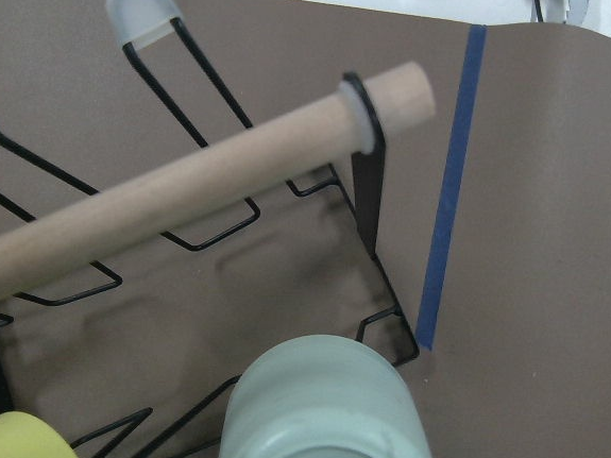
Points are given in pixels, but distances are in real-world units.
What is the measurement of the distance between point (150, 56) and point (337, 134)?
0.257 metres

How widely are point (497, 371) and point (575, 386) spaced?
3.9 cm

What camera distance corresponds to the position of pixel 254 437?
0.122 metres

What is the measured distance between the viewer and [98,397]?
0.911 ft

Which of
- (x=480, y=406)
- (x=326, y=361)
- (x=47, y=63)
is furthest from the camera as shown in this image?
(x=47, y=63)

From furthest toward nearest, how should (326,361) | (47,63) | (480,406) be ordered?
(47,63), (480,406), (326,361)

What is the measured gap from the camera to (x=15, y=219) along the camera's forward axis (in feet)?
1.005

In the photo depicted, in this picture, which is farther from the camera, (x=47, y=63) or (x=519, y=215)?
(x=47, y=63)

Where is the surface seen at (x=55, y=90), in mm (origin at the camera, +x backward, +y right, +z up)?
(-324, -165, 92)

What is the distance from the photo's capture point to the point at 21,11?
338 millimetres

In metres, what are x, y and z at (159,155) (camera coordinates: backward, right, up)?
(-0.307, -0.091, 0.046)

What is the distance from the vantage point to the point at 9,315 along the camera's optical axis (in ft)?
0.960

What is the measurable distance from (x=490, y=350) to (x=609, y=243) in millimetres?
87

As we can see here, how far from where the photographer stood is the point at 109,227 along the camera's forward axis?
10.8cm

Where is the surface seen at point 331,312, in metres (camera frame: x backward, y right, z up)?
(-0.276, 0.014, -0.047)

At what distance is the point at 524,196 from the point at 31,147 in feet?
1.000

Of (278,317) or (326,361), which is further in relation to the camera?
(278,317)

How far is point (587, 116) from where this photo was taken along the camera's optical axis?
0.285 metres

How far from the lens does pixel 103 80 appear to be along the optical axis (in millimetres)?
322

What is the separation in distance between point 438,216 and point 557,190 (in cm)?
6.7

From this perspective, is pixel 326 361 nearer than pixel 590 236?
Yes

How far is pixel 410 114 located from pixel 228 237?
0.198 m

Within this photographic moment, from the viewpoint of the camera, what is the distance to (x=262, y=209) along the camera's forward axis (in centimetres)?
29.2
